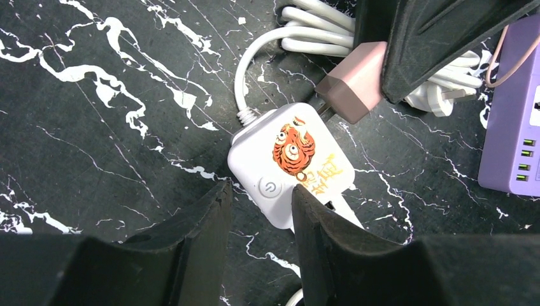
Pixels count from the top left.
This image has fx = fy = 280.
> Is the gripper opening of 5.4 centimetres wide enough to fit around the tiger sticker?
Yes.
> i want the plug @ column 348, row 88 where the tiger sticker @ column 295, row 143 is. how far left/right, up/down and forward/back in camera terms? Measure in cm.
Left 3.0 centimetres, then down 3.0 centimetres, then back 0.5 centimetres.
